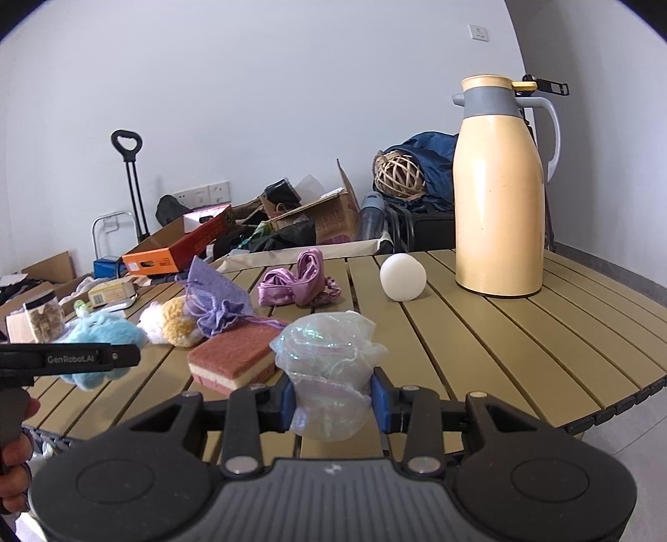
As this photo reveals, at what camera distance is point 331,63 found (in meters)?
0.982

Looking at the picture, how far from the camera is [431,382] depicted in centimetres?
24.6

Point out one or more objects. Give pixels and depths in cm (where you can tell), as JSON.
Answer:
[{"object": "tall yellow thermos", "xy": [498, 200], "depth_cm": 34.5}, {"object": "crumpled iridescent clear bag", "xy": [329, 367]}, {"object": "white ball", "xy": [402, 277], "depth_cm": 40.3}, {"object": "red-topped sponge", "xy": [234, 359], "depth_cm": 25.3}]

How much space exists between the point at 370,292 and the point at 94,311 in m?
0.629

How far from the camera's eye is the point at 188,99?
1002mm

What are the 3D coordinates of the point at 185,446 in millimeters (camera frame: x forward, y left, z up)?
(63, 36, -35)

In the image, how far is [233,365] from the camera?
0.802 ft

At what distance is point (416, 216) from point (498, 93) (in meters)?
0.535

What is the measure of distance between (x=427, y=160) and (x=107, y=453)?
3.634 feet

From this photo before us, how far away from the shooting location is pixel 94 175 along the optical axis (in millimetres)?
1068

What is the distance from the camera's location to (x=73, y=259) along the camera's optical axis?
119.4 centimetres

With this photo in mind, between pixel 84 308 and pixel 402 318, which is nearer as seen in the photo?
pixel 402 318

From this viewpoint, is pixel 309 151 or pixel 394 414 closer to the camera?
pixel 394 414

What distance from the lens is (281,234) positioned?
72.0 cm

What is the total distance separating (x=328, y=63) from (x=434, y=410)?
1.337m

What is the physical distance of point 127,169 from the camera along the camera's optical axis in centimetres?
86.2

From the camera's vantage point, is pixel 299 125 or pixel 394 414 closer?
pixel 394 414

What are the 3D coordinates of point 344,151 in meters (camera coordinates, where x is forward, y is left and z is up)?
(1.106, -0.034, 0.577)
